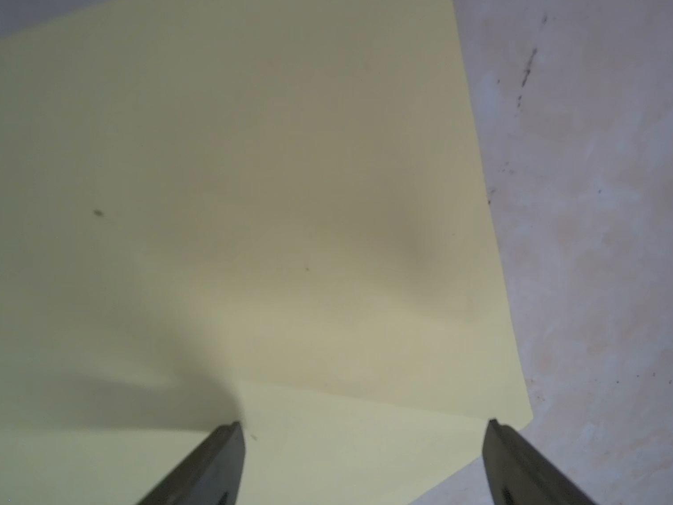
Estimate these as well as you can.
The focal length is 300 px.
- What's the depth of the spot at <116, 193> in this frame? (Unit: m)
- 0.074 metres
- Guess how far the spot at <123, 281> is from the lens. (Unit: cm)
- 7.9 centimetres
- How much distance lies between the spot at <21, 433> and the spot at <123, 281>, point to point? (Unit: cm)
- 4.7 centimetres
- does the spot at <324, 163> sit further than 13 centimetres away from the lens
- no
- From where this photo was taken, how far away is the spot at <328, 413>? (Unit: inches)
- 4.2 inches
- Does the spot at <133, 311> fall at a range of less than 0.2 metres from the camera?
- yes
